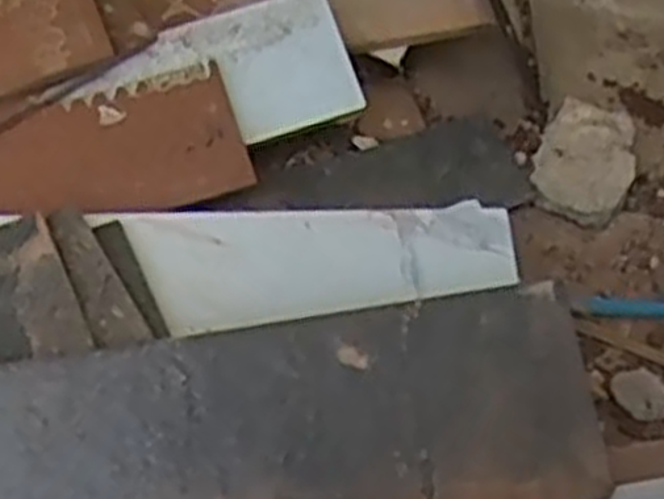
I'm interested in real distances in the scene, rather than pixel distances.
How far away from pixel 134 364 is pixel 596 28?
0.374 metres

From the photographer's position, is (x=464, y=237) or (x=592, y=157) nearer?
(x=464, y=237)

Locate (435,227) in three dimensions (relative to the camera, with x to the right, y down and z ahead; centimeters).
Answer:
(5.0, -1.1, 50.8)

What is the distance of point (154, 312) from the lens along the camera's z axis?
1.521 ft

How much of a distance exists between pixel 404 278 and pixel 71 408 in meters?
0.170

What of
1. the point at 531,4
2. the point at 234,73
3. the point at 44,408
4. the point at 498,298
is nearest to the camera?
the point at 44,408

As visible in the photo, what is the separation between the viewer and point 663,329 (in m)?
0.536

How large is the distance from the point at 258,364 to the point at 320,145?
184mm

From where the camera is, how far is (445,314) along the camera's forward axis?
457 millimetres

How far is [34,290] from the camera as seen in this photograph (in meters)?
0.447

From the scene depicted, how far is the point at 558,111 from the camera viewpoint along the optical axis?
1.954 feet

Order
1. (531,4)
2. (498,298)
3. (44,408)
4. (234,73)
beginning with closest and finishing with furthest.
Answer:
(44,408), (498,298), (234,73), (531,4)

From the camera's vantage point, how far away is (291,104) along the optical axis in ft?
1.753

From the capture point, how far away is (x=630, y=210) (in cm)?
58.6

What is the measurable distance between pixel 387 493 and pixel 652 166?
0.894 feet

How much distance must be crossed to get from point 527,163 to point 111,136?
0.231 meters

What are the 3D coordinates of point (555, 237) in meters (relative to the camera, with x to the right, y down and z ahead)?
(0.121, -0.006, 0.572)

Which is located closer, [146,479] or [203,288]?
[146,479]

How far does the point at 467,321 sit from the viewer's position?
45.8 centimetres

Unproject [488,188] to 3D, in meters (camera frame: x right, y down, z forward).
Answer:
(0.086, -0.033, 0.575)

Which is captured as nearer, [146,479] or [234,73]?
[146,479]

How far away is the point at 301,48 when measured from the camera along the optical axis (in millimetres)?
548

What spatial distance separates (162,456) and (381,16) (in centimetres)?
28.9
